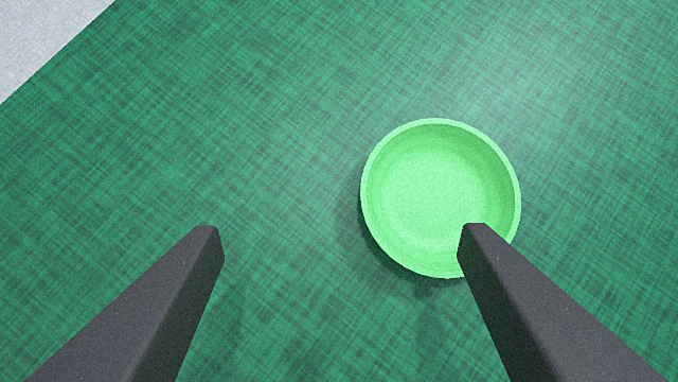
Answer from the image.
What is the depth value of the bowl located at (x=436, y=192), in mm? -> It's roughly 176 mm from the lens.
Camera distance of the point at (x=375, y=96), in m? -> Depth: 0.190 m.
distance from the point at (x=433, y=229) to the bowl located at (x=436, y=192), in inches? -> Roughly 0.8 in.
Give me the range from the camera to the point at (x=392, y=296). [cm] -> Depth: 16.8 cm.
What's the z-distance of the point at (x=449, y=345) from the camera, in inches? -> Roughly 6.5 in.
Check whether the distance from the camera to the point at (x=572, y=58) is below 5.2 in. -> nope
